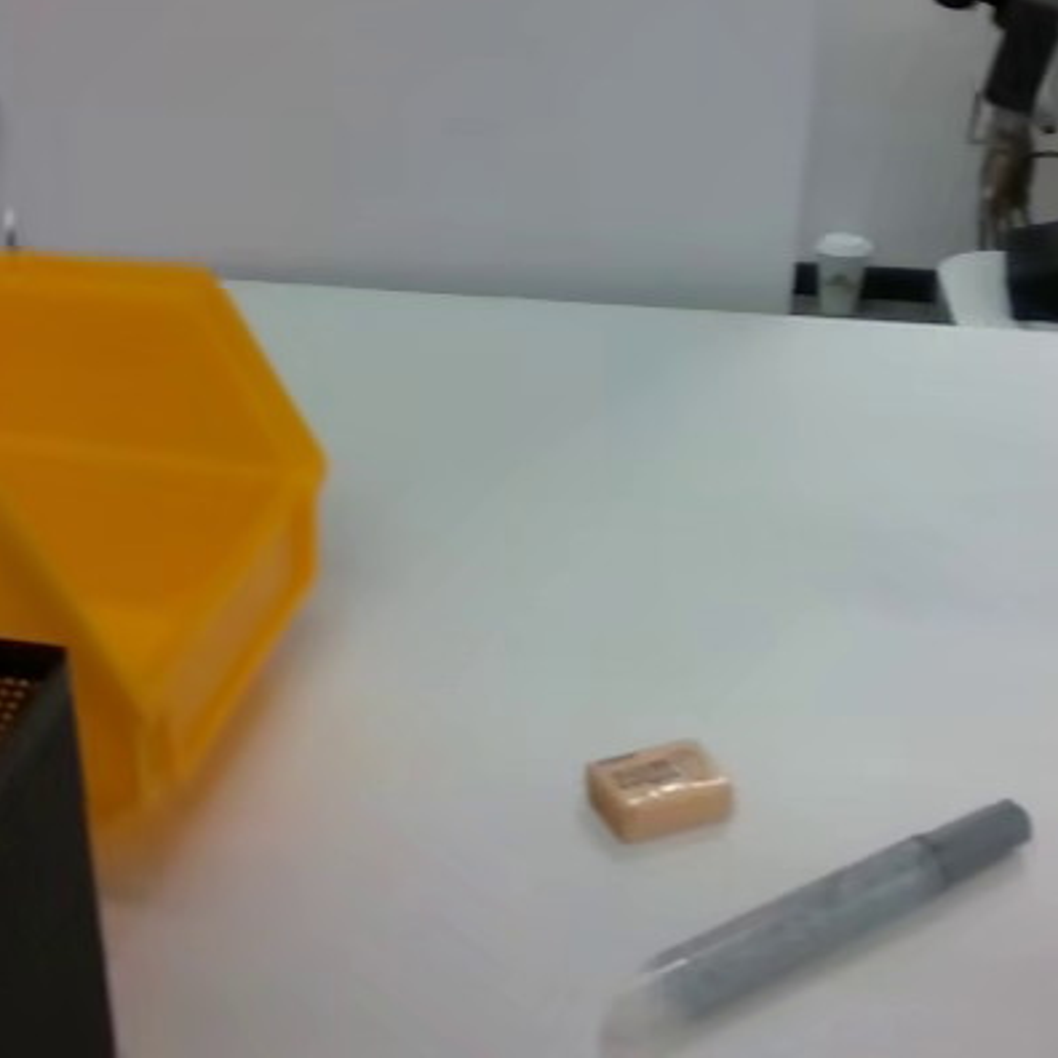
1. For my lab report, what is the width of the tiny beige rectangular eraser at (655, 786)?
23 millimeters
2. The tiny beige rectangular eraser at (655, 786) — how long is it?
36 millimeters
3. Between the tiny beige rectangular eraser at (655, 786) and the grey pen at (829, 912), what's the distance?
56 millimeters
